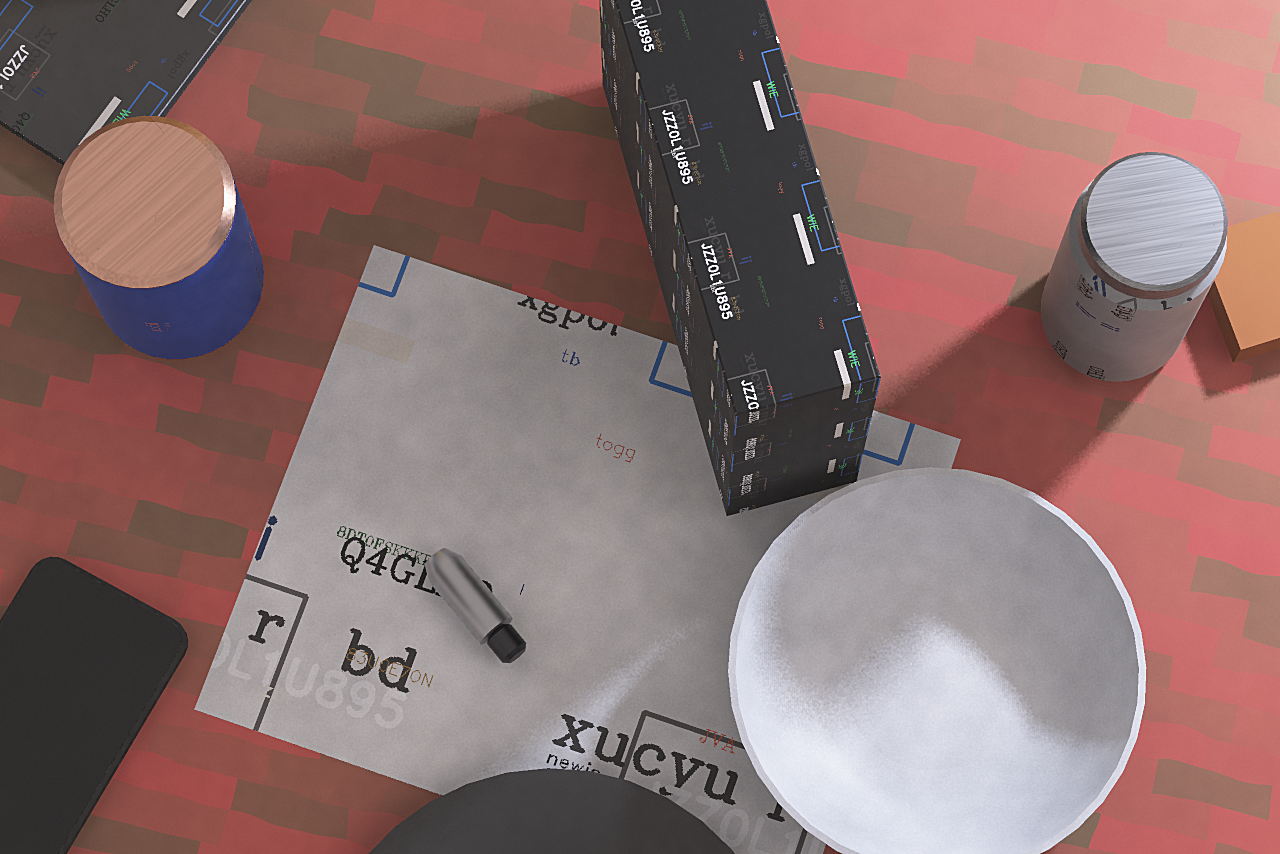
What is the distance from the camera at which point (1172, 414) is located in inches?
56.95

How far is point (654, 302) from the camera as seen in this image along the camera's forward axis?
4.792 feet

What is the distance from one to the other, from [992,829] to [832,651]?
0.333 feet

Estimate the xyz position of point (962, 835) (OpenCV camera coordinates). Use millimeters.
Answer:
(133, 168, 1381)

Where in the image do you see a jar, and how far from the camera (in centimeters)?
[1134,266], 132.9 centimeters

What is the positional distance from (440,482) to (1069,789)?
0.297m

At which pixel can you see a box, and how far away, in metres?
[741,244], 1.296 metres

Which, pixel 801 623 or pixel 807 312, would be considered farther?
pixel 801 623

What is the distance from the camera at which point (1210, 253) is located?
4.365ft

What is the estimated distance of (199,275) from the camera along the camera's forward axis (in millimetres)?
1361

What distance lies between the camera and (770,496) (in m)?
1.421

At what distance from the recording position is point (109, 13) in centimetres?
148.7

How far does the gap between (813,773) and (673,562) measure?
11.1 cm

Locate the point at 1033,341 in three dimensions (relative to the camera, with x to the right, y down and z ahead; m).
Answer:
(0.171, -0.037, 1.455)

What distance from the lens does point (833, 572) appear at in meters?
1.413

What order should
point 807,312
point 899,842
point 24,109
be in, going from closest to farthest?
point 807,312
point 899,842
point 24,109

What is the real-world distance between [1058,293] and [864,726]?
199mm

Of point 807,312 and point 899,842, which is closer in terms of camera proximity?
point 807,312

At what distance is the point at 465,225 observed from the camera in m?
1.470
